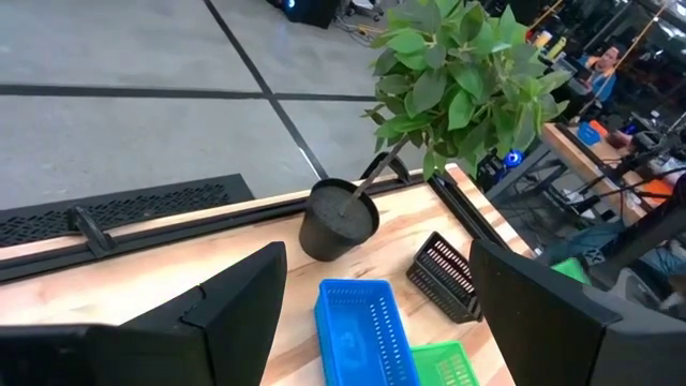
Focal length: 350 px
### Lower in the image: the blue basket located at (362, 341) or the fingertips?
The blue basket located at (362, 341).

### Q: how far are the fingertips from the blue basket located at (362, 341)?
Approx. 43.9 centimetres.

